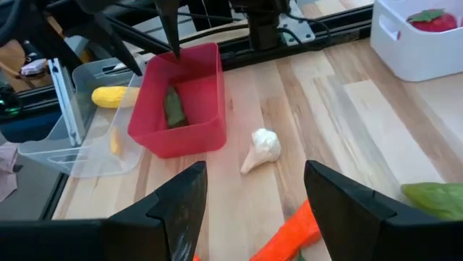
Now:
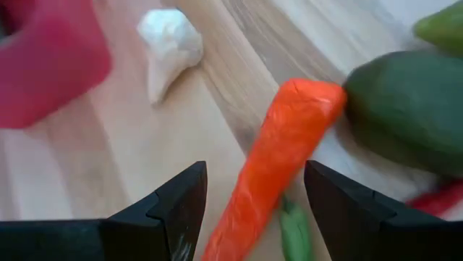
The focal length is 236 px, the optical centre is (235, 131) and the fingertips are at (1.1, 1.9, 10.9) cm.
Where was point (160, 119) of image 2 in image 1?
[242, 183]
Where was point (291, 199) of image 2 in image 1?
[304, 256]
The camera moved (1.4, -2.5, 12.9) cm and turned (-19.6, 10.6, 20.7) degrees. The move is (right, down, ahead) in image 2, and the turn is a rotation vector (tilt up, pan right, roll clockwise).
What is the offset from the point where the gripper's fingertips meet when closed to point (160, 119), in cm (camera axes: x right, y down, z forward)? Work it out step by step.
Match in image 1: (242, 183)
Lens distortion: small
Corrected for the turn = (242, 183) rotated by (19.6, -10.6, -20.7) degrees = (202, 105)
Parallax in x = 202 - 160 = 42 px
Pixels from centre = 202 - 235 = -33 px
Depth = (focal length * move right - pixels from centre * move ahead) / parallax = (236 * 1.4 - (-33) * 12.9) / 42 = (330.4 - (-425.7)) / 42 = 756.1 / 42 = 18.0 cm
Right of the camera = (x - centre x) * depth / focal length = (160 - 235) * 18.0 / 236 = -5.7 cm
Down from the camera = (y - centre y) * depth / focal length = (119 - 131) * 18.0 / 236 = -0.9 cm
Offset = (right, down, depth) - fingertips = (-5.7, -0.9, 18.0) - (1.1, 1.9, 10.9) = (-6.8, -2.8, 7.1) cm
Is that point where the fingertips would close? no
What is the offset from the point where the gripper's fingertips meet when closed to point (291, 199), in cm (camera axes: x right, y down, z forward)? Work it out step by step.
Match in image 1: (304, 256)
Lens distortion: small
Corrected for the turn = (304, 256) rotated by (19.6, -10.6, -20.7) degrees = (276, 144)
Parallax in y = 144 - 199 = -55 px
Pixels from centre = 144 - 131 = 13 px
Depth = (focal length * move down - pixels from centre * move ahead) / parallax = (236 * (-2.5) - 13 * 12.9) / (-55) = (-590 - 167.7) / (-55) = -757.7 / (-55) = 13.8 cm
Right of the camera = (x - centre x) * depth / focal length = (291 - 235) * 13.8 / 236 = 3.3 cm
Down from the camera = (y - centre y) * depth / focal length = (199 - 131) * 13.8 / 236 = 4.0 cm
Offset = (right, down, depth) - fingertips = (3.3, 4.0, 13.8) - (1.1, 1.9, 10.9) = (2.2, 2.1, 2.9) cm
Is that point where the fingertips would close? no
